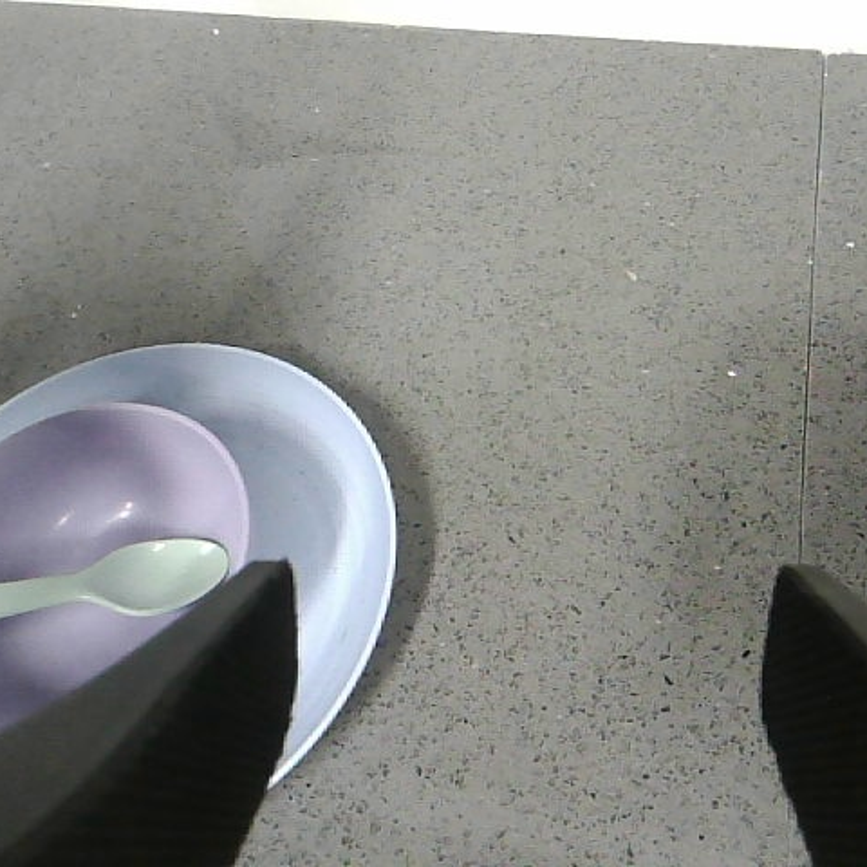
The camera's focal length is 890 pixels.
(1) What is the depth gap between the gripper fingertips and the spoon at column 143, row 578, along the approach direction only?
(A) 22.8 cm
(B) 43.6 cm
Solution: A
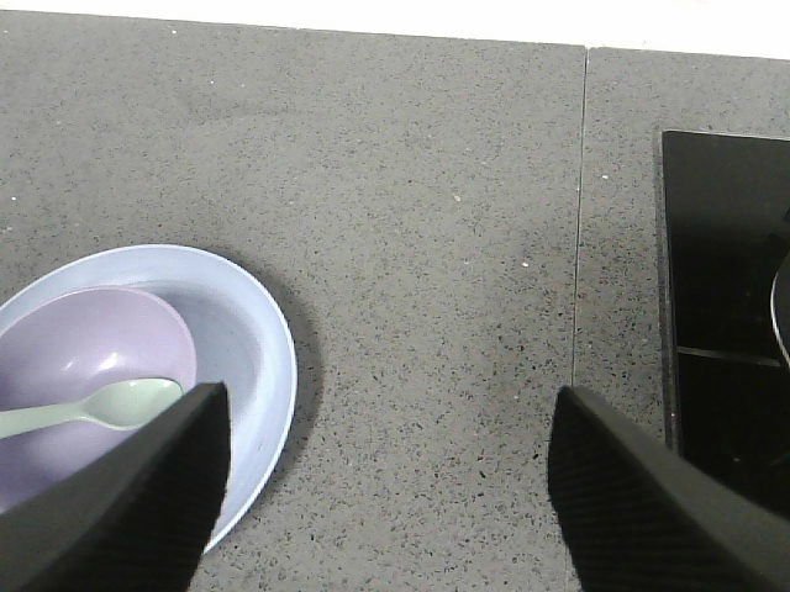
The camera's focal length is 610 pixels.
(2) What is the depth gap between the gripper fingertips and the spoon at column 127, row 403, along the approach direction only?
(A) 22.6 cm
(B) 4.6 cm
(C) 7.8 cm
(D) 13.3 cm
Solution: A
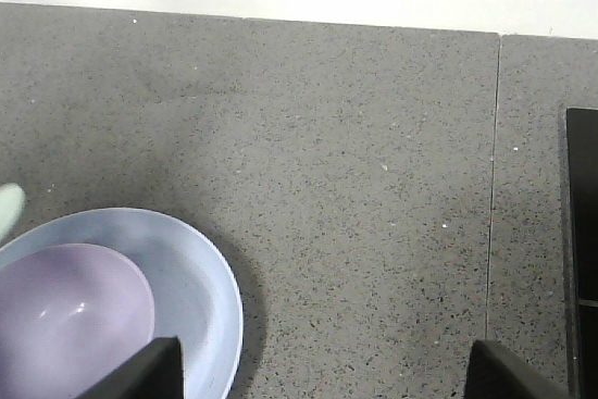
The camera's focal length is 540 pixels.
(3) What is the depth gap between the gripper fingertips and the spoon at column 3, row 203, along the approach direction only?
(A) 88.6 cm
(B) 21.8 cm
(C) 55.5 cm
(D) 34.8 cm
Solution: D
